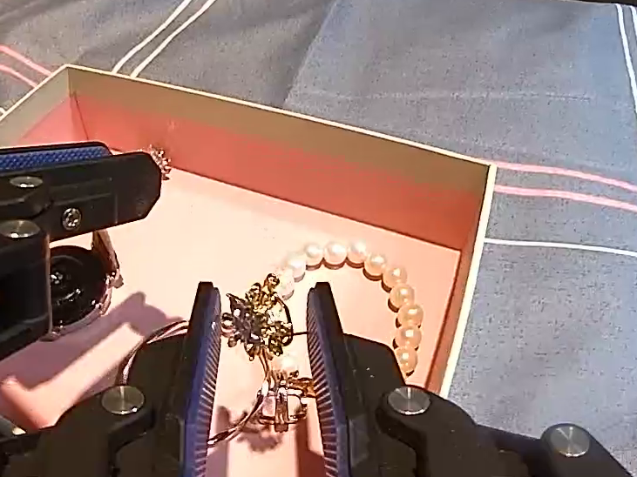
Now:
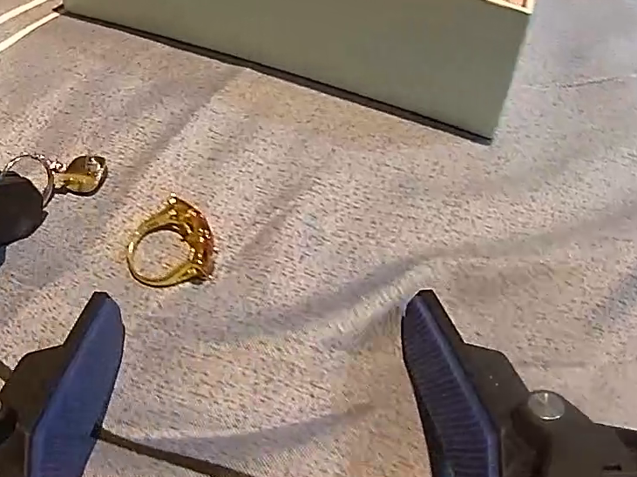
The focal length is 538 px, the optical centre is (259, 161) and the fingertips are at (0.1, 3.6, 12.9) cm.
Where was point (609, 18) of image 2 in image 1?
[562, 331]
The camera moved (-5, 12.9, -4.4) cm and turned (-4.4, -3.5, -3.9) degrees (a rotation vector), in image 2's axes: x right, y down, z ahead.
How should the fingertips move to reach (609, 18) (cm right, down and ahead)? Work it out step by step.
Match in image 1: (562, 331)
Lens distortion: too large to triangulate
Depth ≈ 21.8 cm
Right of the camera ≈ 17.3 cm
Down from the camera ≈ -7.0 cm
From the fingertips = (right, down, depth) - fingertips = (17.3, -7.0, 21.8) - (0.1, 3.6, 12.9) = (17.2, -10.6, 8.9) cm
Between the fingers? no
